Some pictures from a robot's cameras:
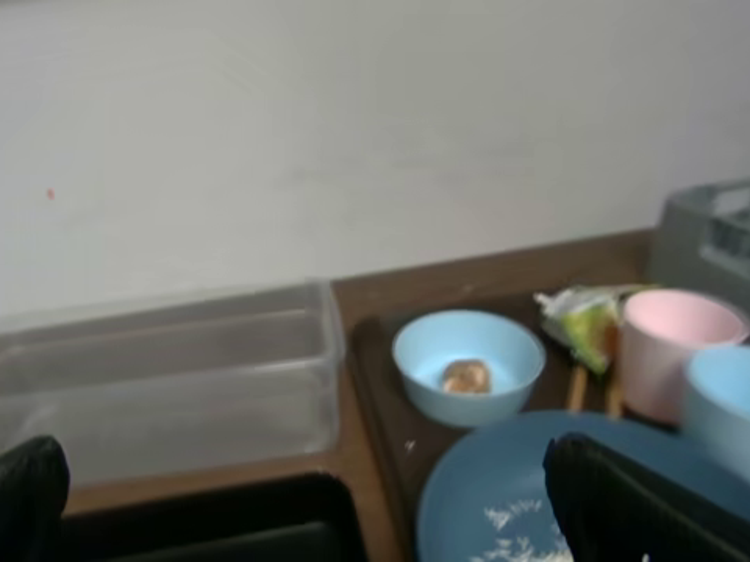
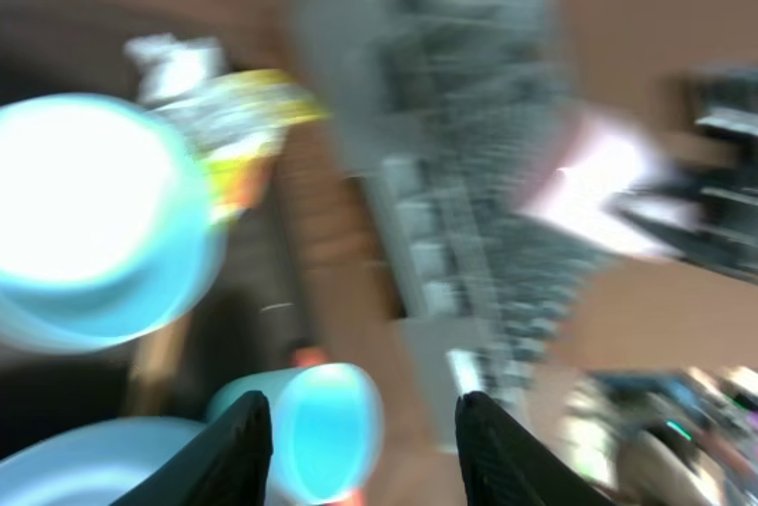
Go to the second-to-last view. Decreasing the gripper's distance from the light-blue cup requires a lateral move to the right.
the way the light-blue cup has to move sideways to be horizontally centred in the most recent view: right.
